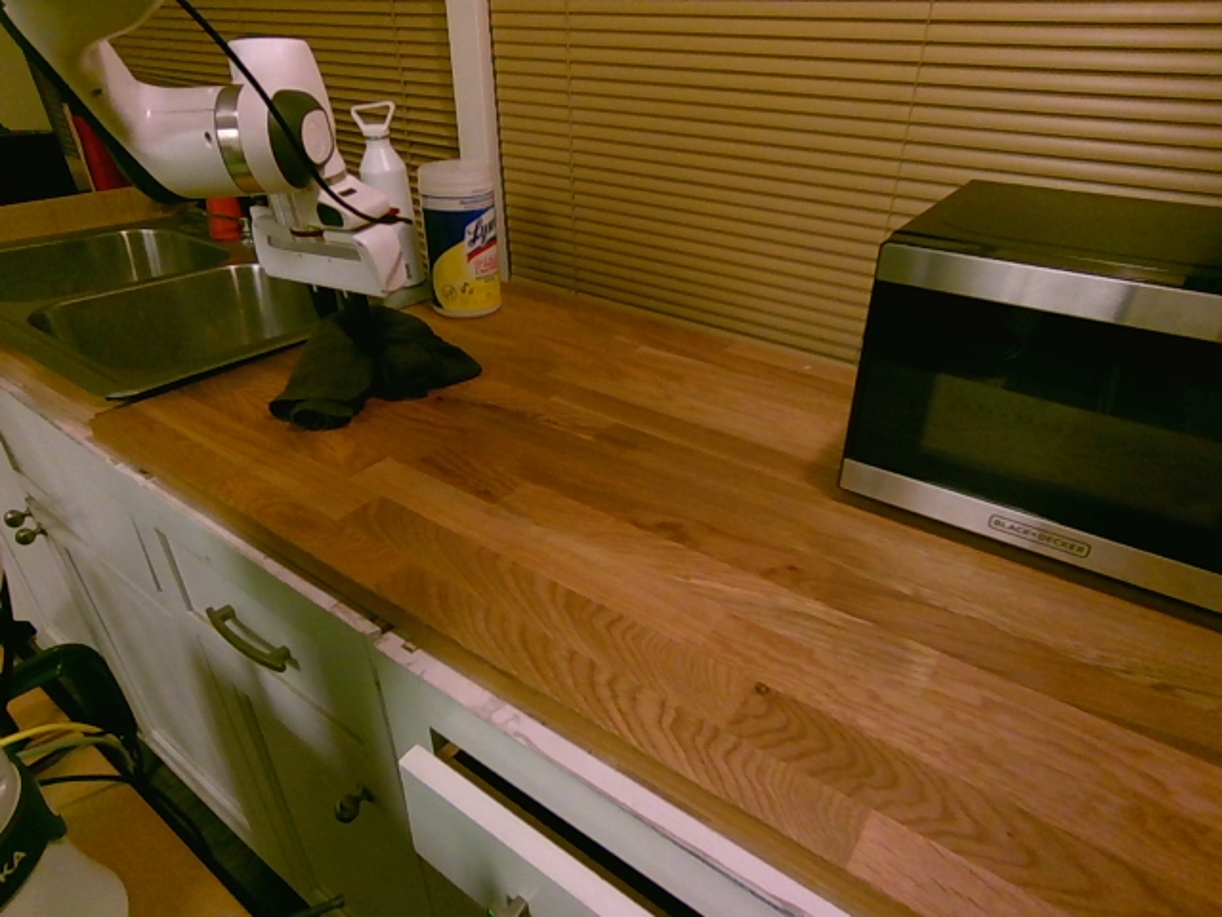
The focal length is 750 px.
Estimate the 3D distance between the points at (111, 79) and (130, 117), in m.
0.038
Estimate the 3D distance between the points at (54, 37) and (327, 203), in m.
0.270
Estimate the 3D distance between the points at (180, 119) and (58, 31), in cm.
14.3
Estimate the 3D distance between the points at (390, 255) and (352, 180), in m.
0.092
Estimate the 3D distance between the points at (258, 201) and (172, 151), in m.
0.194
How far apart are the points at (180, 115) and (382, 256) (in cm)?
21.4
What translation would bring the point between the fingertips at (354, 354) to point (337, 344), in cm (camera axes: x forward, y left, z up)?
-1.2, 1.7, 1.0
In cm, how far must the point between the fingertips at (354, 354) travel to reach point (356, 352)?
2.3
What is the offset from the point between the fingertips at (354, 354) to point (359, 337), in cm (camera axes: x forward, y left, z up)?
-2.8, -1.6, 1.7
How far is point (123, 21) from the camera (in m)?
0.498
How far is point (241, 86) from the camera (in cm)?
66.5
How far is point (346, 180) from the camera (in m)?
0.806
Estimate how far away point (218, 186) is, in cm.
68.9
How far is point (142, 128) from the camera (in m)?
0.648
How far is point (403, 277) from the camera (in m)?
0.832
